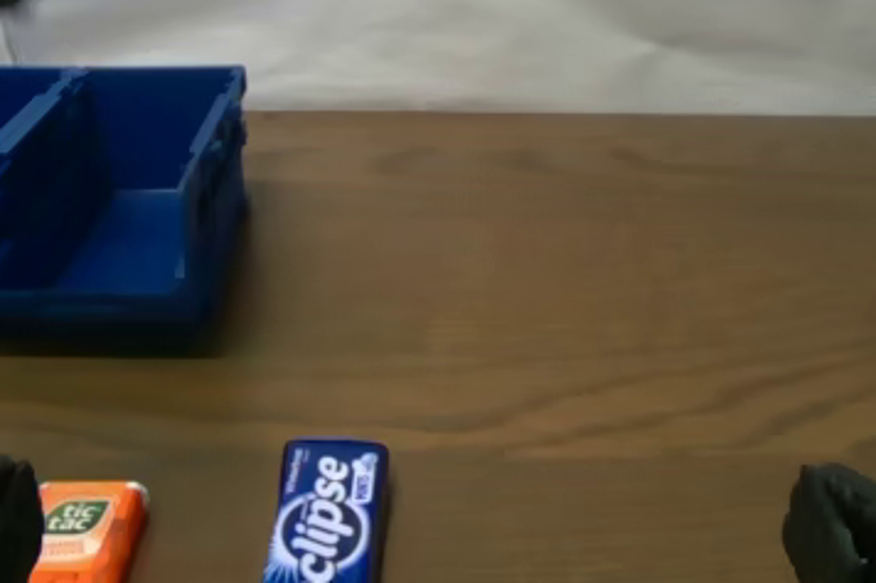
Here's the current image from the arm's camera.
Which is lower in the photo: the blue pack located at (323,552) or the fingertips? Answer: In the photo, the blue pack located at (323,552) appears lower than the fingertips.
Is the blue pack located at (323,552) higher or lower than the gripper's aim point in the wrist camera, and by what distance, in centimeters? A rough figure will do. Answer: Around 14 centimetres down, I think.
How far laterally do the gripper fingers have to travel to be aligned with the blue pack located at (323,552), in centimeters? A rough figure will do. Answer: I'd say 3 centimetres left.
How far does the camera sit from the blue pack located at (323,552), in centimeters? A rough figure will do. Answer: Around 25 centimetres.
